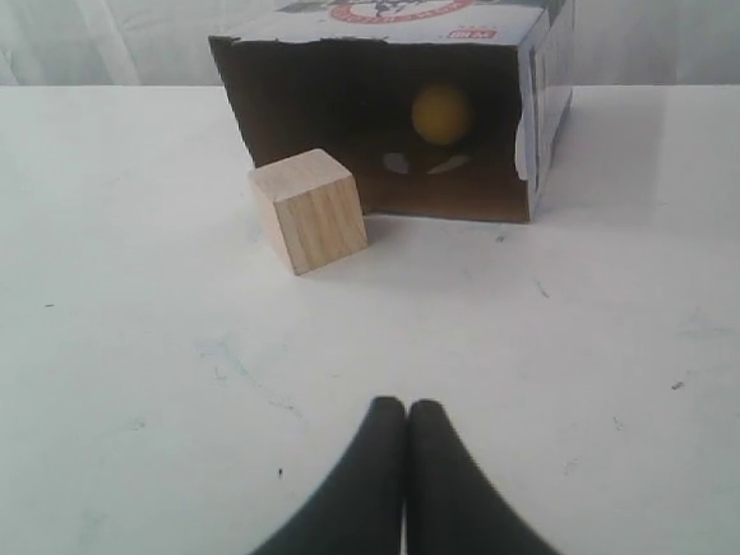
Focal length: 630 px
Q: left or right for the pale wooden cube
A: Left.
Q: left or right for the yellow tennis ball
A: Right.
Q: left or right for the cardboard box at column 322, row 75
A: Left.
Q: In the gripper frame, how far must I translate up or down so I'm aligned with the cardboard box?
A: 2.0 inches up.
Q: Estimate how much forward motion is left before the fingertips come level with the yellow tennis ball.
A: About 13.7 inches.
Q: Forward gap along the gripper's pointing direction between gripper tips and the cardboard box?
A: About 14.9 inches.
Q: What forward distance along the approach axis separates the fingertips from the pale wooden cube?
A: About 12.5 inches.
